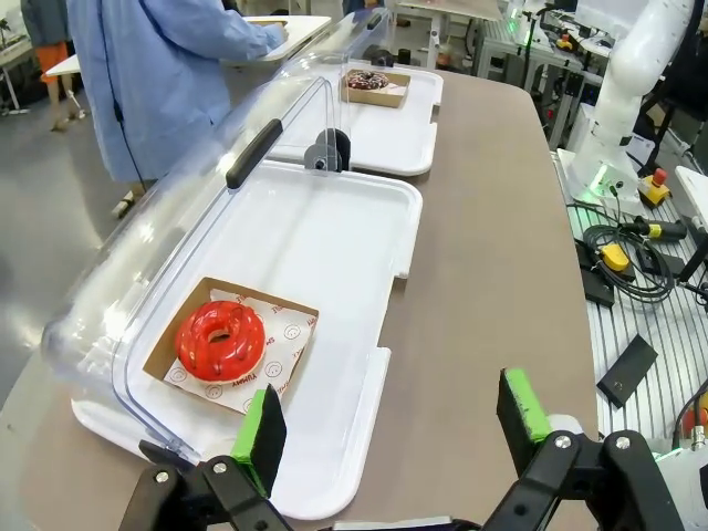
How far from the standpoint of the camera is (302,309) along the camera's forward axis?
410 mm

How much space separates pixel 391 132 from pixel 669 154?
354.5 centimetres

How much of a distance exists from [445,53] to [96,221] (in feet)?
7.536

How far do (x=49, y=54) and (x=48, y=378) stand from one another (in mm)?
2455

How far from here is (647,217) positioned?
0.816 metres

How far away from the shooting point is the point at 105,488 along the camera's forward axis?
0.971 ft

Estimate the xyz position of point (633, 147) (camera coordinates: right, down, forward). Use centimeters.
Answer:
(157.7, -69.3, 179.2)

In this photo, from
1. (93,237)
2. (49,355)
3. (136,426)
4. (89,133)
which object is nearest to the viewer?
(49,355)

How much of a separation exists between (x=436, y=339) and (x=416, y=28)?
4.533m

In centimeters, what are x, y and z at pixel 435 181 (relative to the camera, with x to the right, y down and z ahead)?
(13.1, -14.2, 62.1)

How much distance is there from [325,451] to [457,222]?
364 mm

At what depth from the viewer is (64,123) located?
2.469 m

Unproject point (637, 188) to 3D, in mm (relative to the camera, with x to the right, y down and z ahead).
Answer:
(771, -223, 878)

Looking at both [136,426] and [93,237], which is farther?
[93,237]

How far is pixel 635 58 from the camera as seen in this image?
587mm

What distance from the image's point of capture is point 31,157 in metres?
2.168

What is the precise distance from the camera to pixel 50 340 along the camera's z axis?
0.223 metres

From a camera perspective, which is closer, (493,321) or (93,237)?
(493,321)

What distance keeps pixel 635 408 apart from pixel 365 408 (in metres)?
0.484

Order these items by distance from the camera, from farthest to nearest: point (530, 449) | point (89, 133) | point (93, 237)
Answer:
point (89, 133) > point (93, 237) > point (530, 449)

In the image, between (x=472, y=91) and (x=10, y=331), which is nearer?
(x=472, y=91)

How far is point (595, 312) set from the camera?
0.641 metres

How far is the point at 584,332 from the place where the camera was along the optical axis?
438 mm
